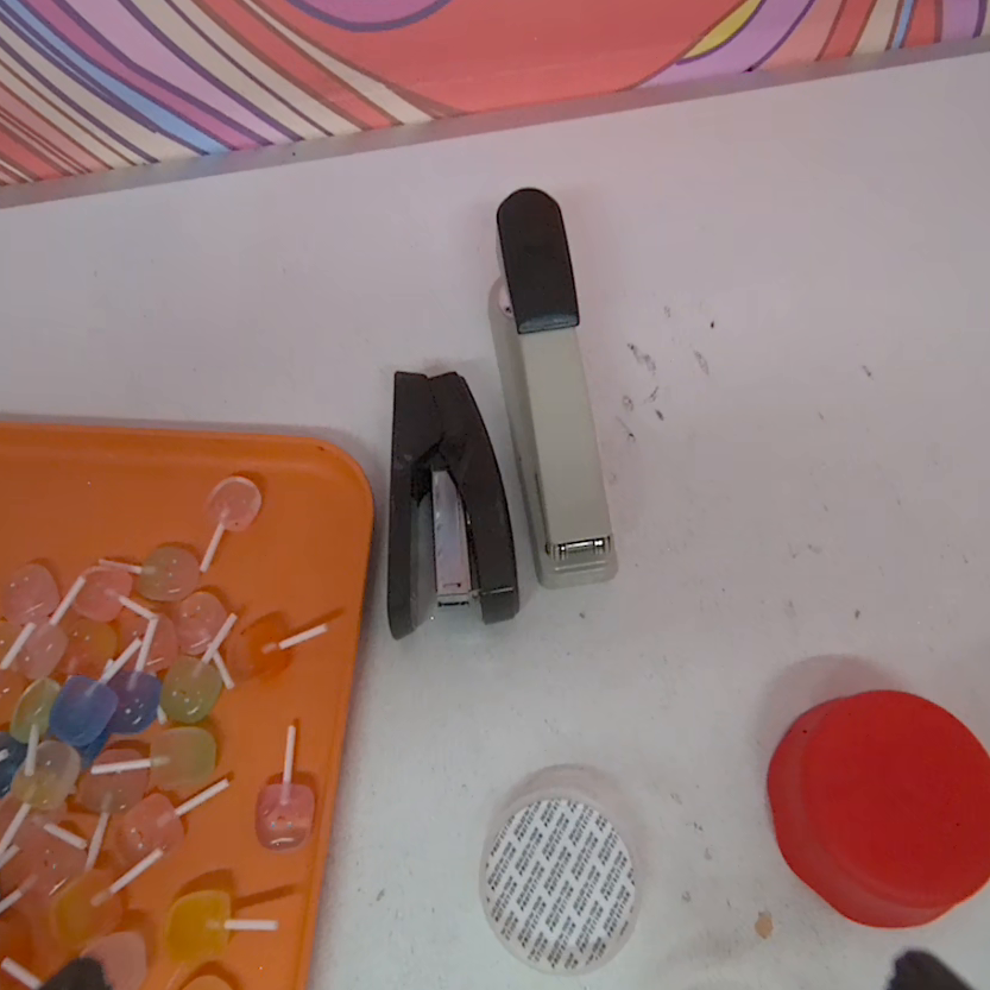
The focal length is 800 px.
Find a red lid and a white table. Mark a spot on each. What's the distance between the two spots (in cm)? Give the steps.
Red lid: pixel (889, 811), depth ≈ 25.7 cm
White table: pixel (884, 326), depth ≈ 37.4 cm
Difference in the image plane ≈ 18.4 cm
Depth difference = 37.4 − 25.7 = 11.7 cm
Straight-line distance = √(difference in the image plane² + depth difference²) = √(18.4² + 11.7²) = 21.8 cm
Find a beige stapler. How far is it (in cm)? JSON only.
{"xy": [553, 415], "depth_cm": 30.8}
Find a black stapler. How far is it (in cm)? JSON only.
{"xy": [448, 509], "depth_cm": 31.6}
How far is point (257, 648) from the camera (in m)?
0.313
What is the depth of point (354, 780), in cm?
29.7
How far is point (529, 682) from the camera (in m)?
0.310
